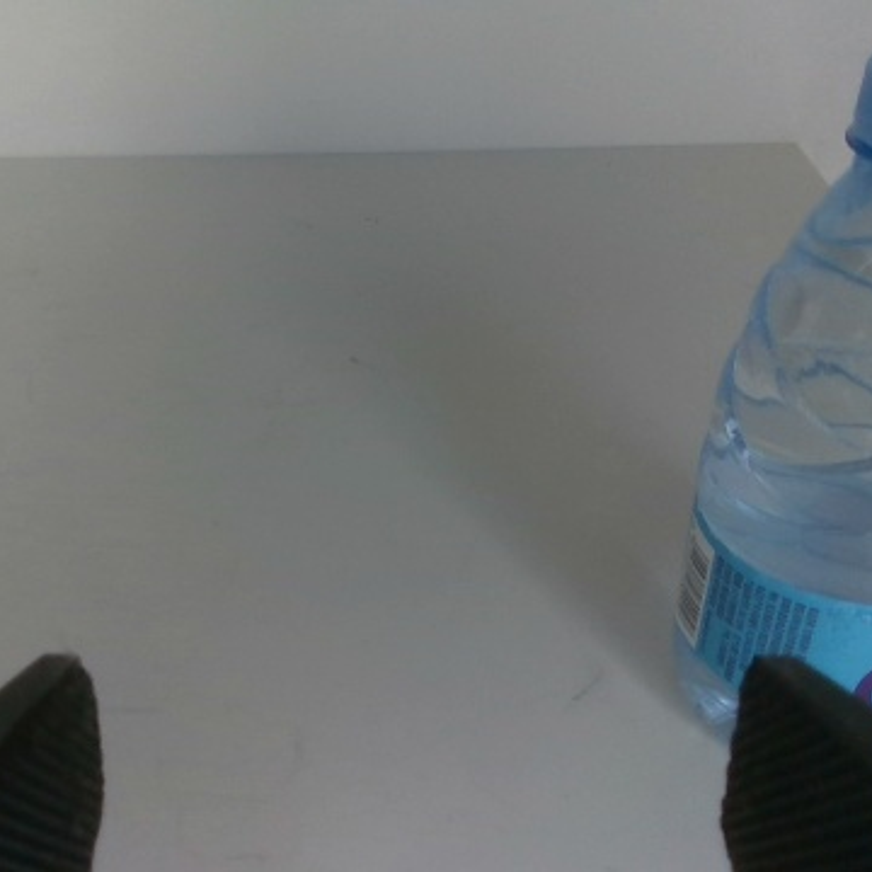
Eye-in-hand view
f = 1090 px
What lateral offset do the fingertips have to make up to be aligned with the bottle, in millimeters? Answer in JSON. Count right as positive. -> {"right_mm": 93}
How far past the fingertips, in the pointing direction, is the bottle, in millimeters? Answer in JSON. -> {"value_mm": 101}
